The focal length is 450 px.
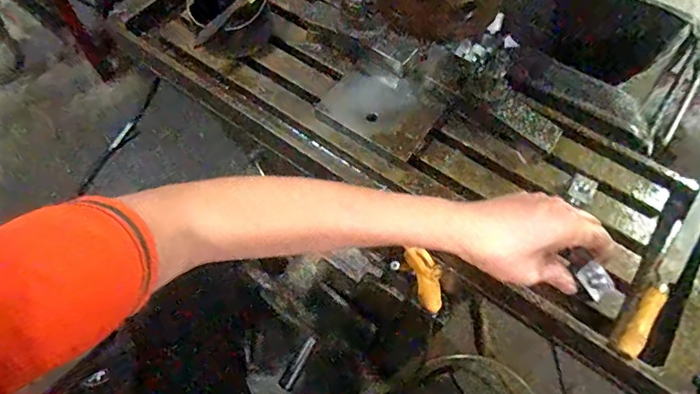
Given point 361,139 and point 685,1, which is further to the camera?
point 685,1

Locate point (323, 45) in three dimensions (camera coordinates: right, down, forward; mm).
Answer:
(-37, -207, 595)

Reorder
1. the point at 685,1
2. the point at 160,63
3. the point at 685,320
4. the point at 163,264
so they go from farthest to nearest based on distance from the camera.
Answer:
the point at 685,1 → the point at 160,63 → the point at 685,320 → the point at 163,264

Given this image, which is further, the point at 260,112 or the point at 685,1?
the point at 685,1

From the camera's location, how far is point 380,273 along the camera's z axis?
649 mm

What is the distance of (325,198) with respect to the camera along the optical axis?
33.5 cm

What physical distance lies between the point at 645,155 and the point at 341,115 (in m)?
0.368

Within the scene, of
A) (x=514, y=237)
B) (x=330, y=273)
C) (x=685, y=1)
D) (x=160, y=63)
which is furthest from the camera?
(x=685, y=1)

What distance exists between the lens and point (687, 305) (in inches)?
18.42

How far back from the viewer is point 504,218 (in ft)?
1.134

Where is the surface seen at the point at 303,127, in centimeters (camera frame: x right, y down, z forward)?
(-6.0, -8.9, 55.8)

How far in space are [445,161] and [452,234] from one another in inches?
7.99

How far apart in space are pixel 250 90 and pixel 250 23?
0.088 metres

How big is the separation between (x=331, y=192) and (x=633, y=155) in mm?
413

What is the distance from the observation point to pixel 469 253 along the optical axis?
341mm

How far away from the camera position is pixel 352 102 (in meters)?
0.544

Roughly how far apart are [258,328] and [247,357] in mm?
42

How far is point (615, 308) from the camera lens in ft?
1.506

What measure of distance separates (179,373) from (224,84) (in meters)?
0.383

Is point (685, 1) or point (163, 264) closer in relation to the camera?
point (163, 264)

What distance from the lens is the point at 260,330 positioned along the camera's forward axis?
2.061 ft

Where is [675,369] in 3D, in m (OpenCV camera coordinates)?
(0.303, 0.160, 0.443)

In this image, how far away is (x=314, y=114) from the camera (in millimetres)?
556
